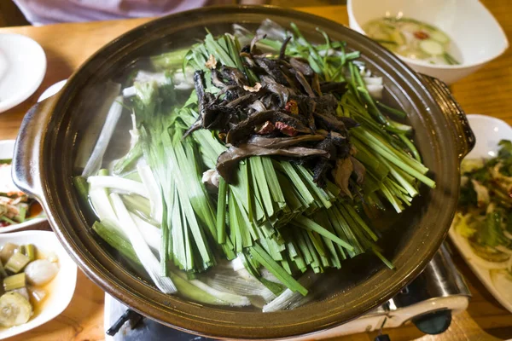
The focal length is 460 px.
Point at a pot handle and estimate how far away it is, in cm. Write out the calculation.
Location: (31, 148)
Edges: (24, 191), (39, 102)
Span in pixels = √((39 − 24)² + (191 − 102)²) = 90 px
True span ≈ 7.0 cm
Distance from the camera = focal length × true span ÷ span in pixels = 460 × 7.0 ÷ 90 = 35.8 cm
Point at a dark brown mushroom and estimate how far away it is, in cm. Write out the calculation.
Location: (253, 150)
Edges: (217, 162), (326, 152)
Span in pixels = √((326 − 217)² + (162 − 152)²) = 109 px
True span ≈ 8.1 cm
Distance from the camera = focal length × true span ÷ span in pixels = 460 × 8.1 ÷ 109 = 34.2 cm
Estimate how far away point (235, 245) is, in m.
0.351
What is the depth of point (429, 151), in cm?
42.4
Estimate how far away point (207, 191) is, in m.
0.367
